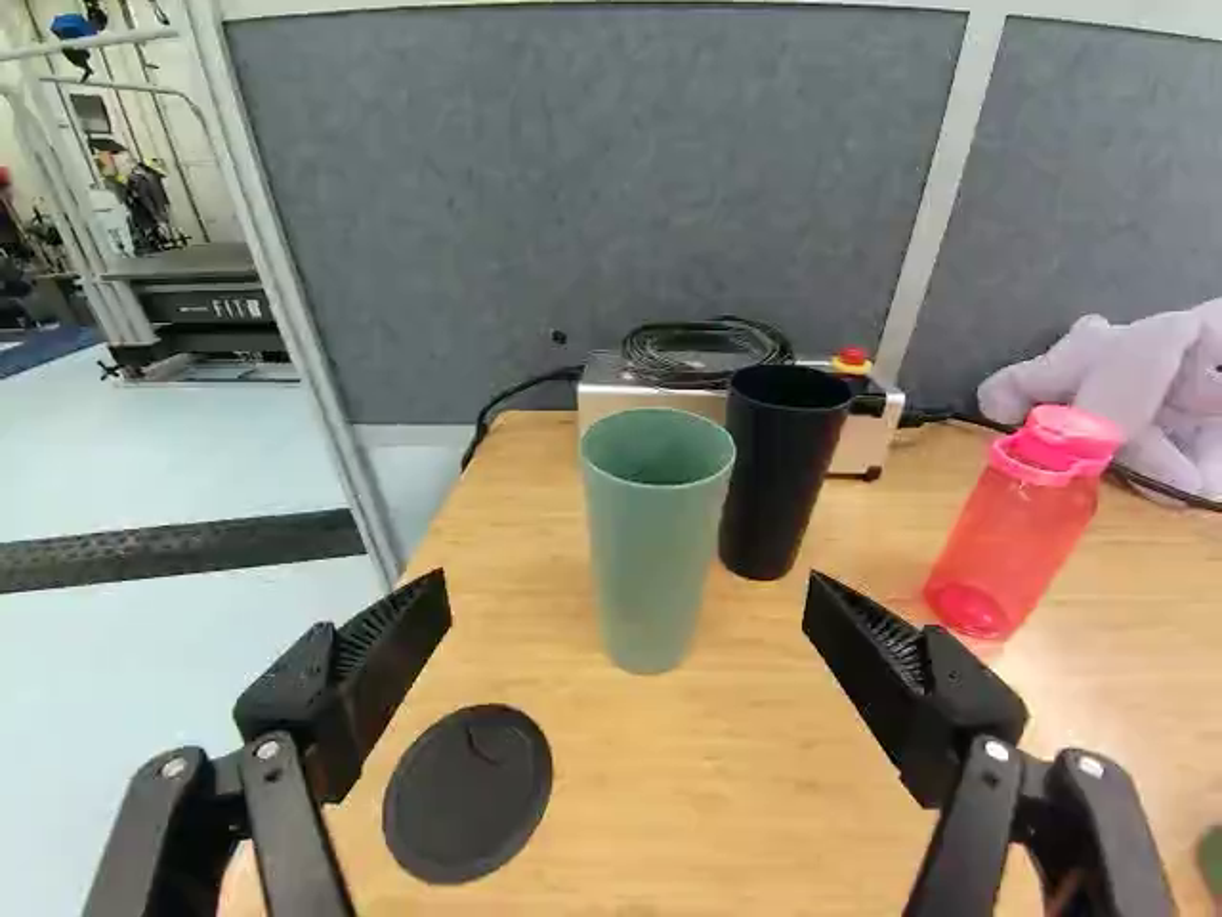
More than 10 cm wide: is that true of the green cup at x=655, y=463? Nope.
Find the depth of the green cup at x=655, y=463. 31.0 cm.
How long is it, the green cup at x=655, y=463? 17.8 cm.
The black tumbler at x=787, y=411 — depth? 29.7 cm.
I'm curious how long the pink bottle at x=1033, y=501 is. 17.4 cm.
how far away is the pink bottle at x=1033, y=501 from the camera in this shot 27.7 cm.
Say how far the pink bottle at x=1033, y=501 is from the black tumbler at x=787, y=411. 15.9 cm.
